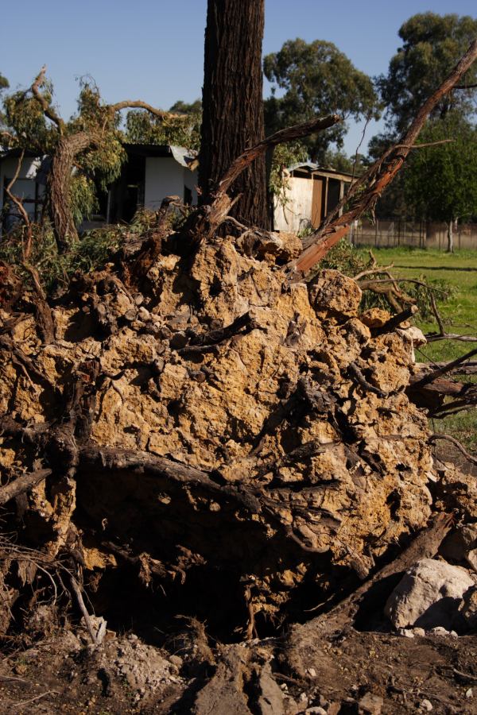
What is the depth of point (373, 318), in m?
5.16
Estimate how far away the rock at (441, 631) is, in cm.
379.9
